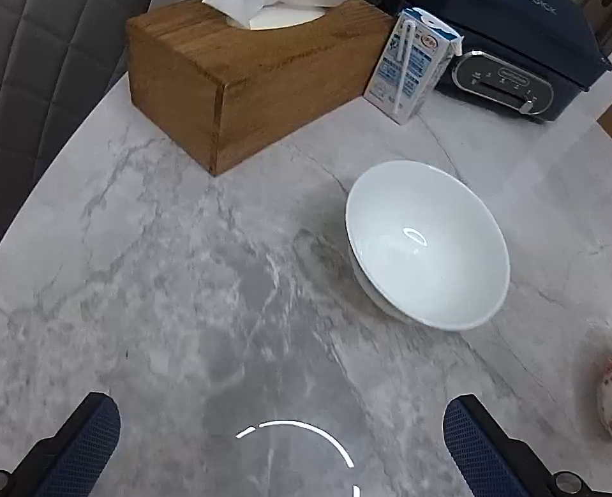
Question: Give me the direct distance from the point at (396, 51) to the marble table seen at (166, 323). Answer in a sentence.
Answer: The real-world distance between the point at (396, 51) and the marble table seen at (166, 323) is approximately 27.0 centimetres.

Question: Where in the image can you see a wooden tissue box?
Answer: (242, 74)

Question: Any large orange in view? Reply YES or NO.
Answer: NO

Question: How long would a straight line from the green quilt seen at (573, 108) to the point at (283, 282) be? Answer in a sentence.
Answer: This image doesn't seem to have a green quilt in it.

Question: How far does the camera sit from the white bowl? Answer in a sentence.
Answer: The white bowl appears at a camera distance of 26.1 centimetres.

